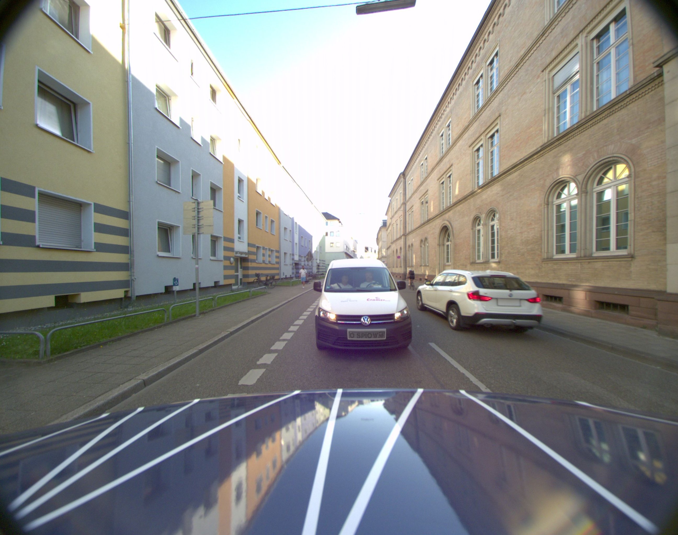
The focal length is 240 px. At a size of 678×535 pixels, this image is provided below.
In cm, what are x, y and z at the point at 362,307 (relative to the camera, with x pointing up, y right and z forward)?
(-66, 39, 426)

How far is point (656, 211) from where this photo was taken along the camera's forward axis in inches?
216

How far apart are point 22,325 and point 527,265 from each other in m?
15.3

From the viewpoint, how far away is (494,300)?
471cm

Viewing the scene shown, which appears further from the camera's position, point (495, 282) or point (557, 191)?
point (557, 191)

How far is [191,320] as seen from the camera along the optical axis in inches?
280

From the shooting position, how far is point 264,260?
779 inches

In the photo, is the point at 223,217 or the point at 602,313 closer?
the point at 602,313

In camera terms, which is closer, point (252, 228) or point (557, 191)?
point (557, 191)

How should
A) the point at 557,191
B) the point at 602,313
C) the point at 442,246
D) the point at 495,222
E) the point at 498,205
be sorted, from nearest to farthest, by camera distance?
the point at 602,313 → the point at 557,191 → the point at 498,205 → the point at 495,222 → the point at 442,246

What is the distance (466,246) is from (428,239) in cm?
752

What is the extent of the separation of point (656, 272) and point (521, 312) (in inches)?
156

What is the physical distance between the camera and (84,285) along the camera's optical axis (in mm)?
6494

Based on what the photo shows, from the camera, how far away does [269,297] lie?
1308cm

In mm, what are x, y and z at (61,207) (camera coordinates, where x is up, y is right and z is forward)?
(1618, -7247, 6175)

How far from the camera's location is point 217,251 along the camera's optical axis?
1344 centimetres

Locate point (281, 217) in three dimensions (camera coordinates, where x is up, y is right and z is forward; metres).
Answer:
(5.43, -6.05, 24.37)

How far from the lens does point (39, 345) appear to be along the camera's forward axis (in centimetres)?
443

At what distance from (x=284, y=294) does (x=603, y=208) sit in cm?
1400

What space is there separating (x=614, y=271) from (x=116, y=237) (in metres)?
14.4

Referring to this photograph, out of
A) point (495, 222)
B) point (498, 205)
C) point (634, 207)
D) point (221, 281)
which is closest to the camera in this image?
point (634, 207)

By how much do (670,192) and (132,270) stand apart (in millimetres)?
14196

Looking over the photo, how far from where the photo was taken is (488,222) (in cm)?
1252
